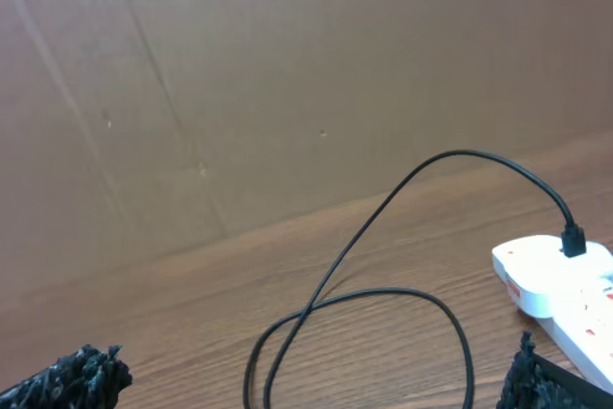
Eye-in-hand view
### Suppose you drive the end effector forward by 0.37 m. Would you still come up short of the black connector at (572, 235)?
No.

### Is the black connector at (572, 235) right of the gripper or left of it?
Right.

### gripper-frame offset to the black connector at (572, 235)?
Right by 0.180 m, down by 0.053 m, forward by 0.180 m.

